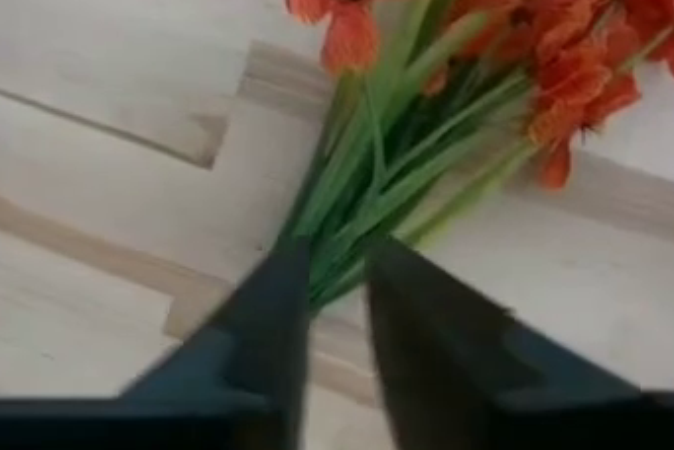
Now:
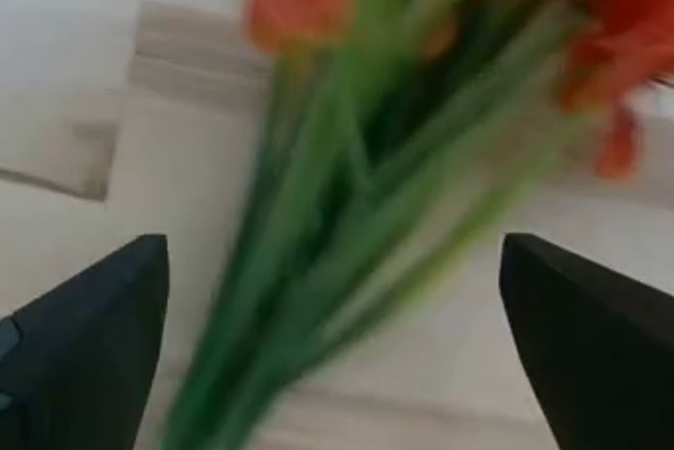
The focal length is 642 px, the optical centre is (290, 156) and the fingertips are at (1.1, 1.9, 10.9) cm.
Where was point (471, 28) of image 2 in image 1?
[459, 80]
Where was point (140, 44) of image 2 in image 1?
[248, 68]
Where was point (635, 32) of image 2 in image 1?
[560, 92]
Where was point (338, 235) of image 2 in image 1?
[361, 207]
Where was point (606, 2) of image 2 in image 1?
[540, 71]
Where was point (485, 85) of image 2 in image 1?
[465, 116]
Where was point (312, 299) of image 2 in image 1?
[339, 251]
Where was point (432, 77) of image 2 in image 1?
[433, 109]
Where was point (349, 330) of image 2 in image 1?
[360, 277]
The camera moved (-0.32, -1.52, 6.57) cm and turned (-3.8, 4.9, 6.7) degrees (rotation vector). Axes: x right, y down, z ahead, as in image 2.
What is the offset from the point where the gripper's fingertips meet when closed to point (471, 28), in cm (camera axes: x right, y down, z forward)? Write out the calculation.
Same point in image 1: (459, 80)
Lens distortion: small
Without the rotation = (459, 80) rotated by (3.8, -4.9, -6.7) degrees = (391, 22)
Shift in x = 391 - 471 = -80 px
Pixels from centre = 391 - 290 = 101 px
Depth = (focal length * move right - pixels from centre * move ahead) / shift = (642 * (-0.32) - 101 * 6.57) / (-80) = (-205.44 - 663.57) / (-80) = -869.01 / (-80) = 10.9 cm
Right of the camera = (x - centre x) * depth / focal length = (471 - 290) * 10.9 / 642 = 3.1 cm
Down from the camera = (y - centre y) * depth / focal length = (28 - 156) * 10.9 / 642 = -2.2 cm
From the fingertips = (right, down, depth) - fingertips = (3.1, -2.2, 10.9) - (1.1, 1.9, 10.9) = (2.0, -4.1, 0.0) cm
Would the fingertips close on that exact spot? no
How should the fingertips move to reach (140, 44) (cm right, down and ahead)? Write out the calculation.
Same point in image 1: (248, 68)
Lens distortion: small
Without the rotation = (248, 68) rotated by (3.8, -4.9, -6.7) degrees = (179, 32)
Shift in x = 179 - 140 = 39 px
Pixels from centre = 179 - 290 = -111 px
Depth = (focal length * move right - pixels from centre * move ahead) / shift = (642 * (-0.32) - (-111) * 6.57) / 39 = (-205.44 - (-729.27)) / 39 = 523.83 / 39 = 13.4 cm
Right of the camera = (x - centre x) * depth / focal length = (140 - 290) * 13.4 / 642 = -3.1 cm
Down from the camera = (y - centre y) * depth / focal length = (44 - 156) * 13.4 / 642 = -2.3 cm
From the fingertips = (right, down, depth) - fingertips = (-3.1, -2.3, 13.4) - (1.1, 1.9, 10.9) = (-4.2, -4.2, 2.5) cm
Would the fingertips close on that exact spot? no
